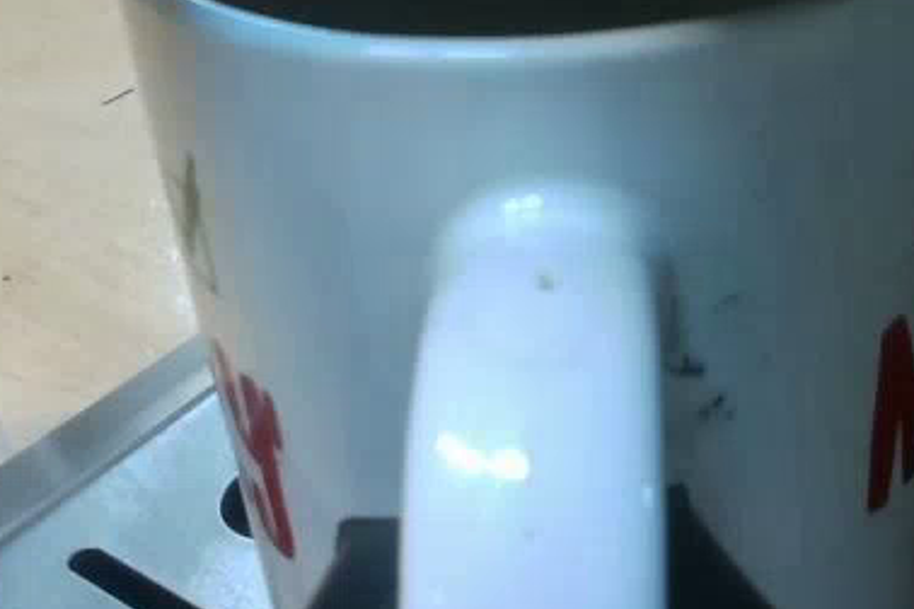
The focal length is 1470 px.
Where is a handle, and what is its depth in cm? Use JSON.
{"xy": [533, 477], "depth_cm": 9.3}
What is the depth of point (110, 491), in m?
0.212
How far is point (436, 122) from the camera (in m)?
0.119
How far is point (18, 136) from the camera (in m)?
0.427
